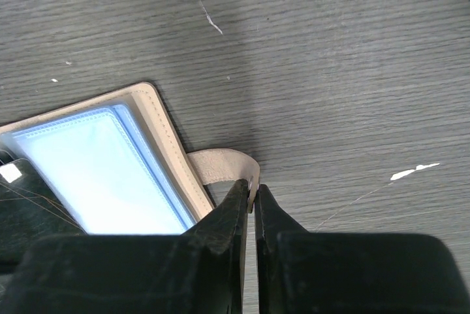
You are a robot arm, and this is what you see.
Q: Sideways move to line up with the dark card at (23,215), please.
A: Left by 126 millimeters
